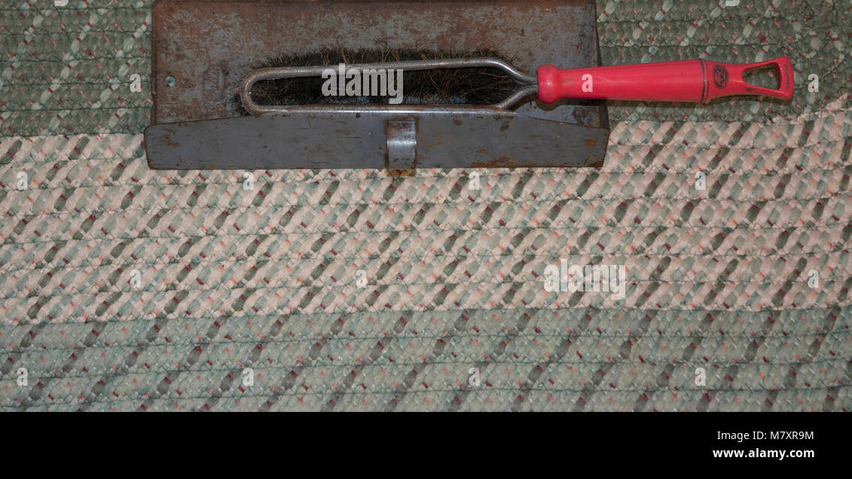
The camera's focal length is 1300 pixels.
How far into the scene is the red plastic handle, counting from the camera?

Estimated at 830 mm.

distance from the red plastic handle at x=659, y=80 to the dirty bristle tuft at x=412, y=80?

Around 163 mm.

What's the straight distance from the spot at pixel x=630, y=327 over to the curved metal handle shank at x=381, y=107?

Just about 239 mm.

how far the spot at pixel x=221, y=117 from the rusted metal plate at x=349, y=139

approx 89 mm

